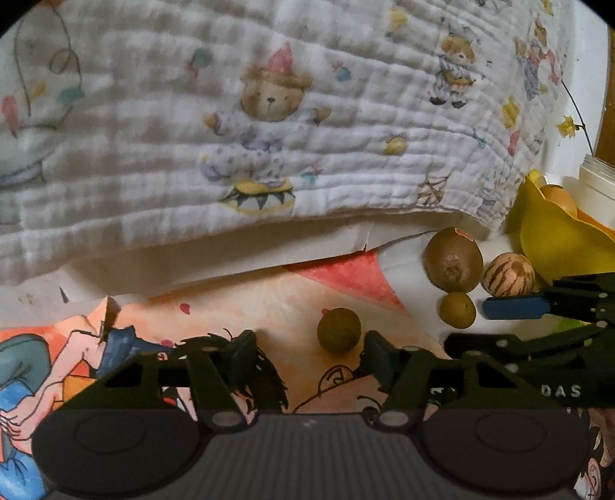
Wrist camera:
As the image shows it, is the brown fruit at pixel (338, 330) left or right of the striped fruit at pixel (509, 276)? left
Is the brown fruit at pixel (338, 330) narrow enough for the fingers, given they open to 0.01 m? No
